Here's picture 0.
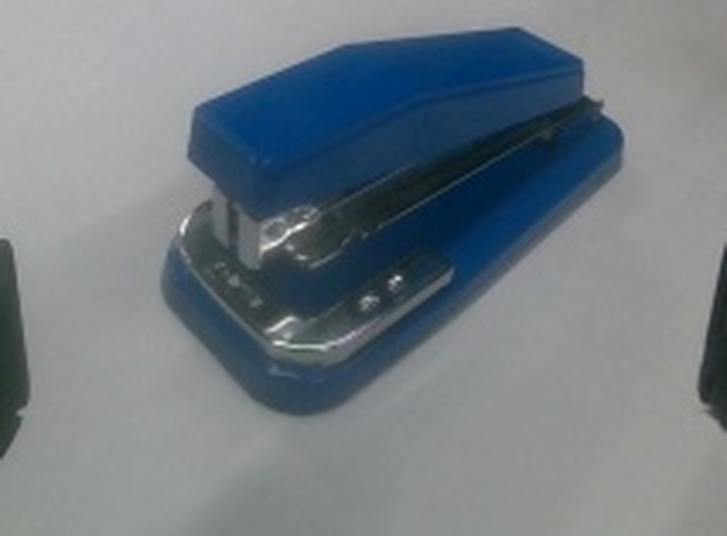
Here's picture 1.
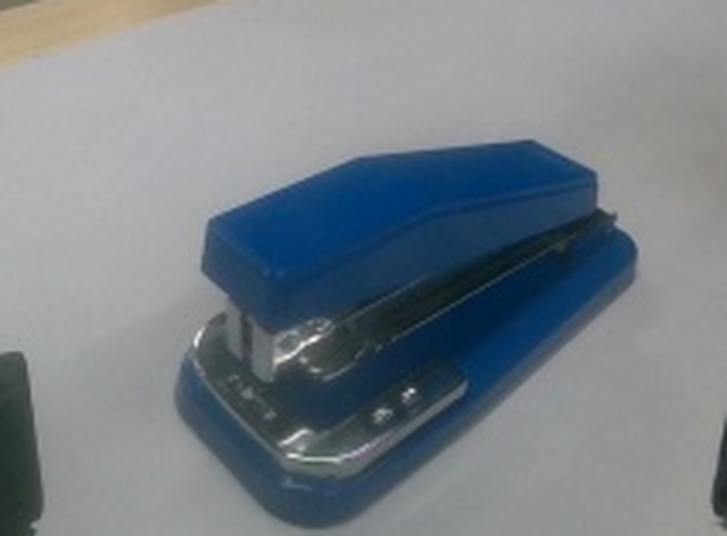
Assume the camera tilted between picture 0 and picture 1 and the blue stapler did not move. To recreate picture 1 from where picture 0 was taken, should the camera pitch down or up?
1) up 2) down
1)
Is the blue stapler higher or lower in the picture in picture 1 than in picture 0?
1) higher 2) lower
2)
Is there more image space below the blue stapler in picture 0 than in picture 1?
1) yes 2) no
1)
